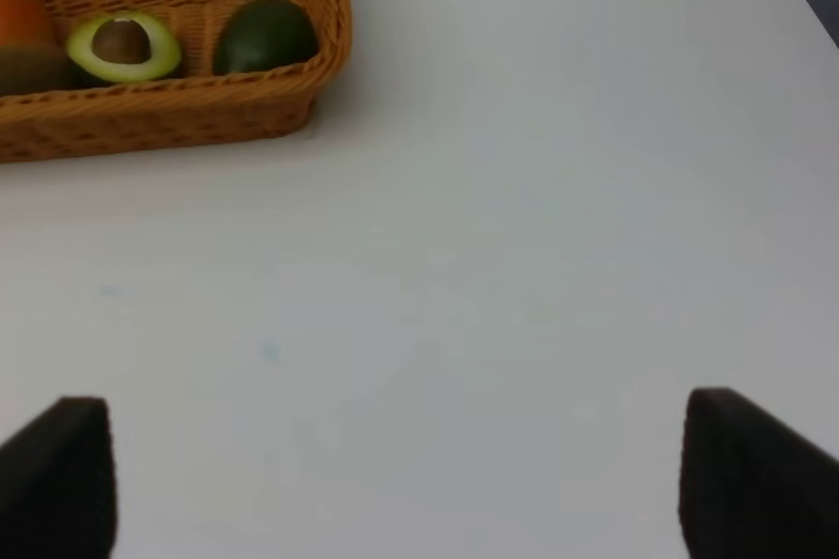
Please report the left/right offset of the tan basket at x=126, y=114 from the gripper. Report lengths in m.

That's 0.134 m left.

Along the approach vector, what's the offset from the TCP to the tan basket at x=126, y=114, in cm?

Approximately 36.2 cm.

